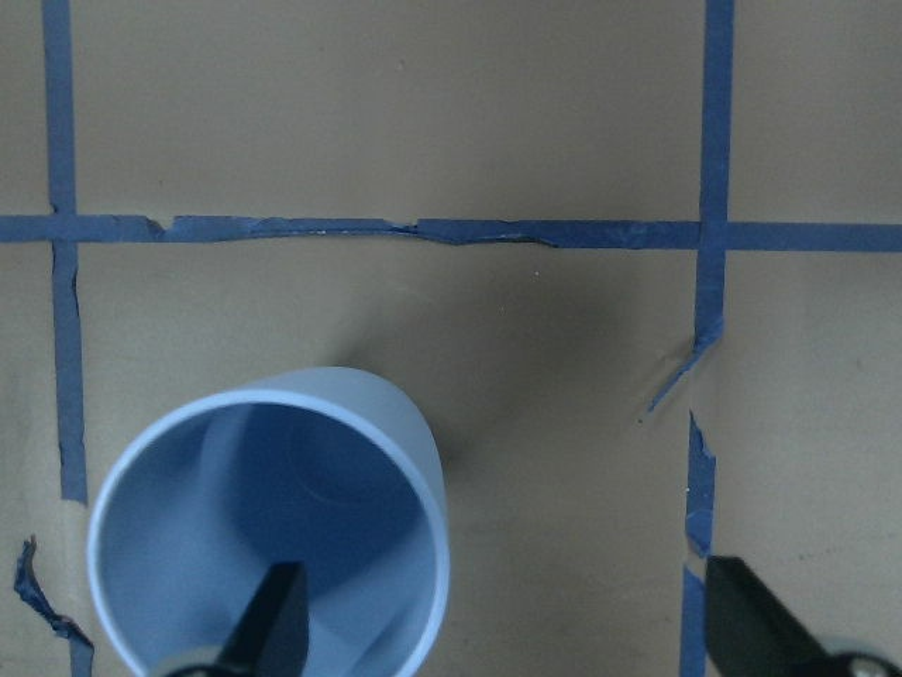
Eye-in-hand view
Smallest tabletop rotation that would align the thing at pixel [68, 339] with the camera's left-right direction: 89°
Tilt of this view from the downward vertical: 6°
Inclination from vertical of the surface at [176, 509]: 0°
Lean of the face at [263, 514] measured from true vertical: 10°
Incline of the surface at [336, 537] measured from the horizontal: 77°
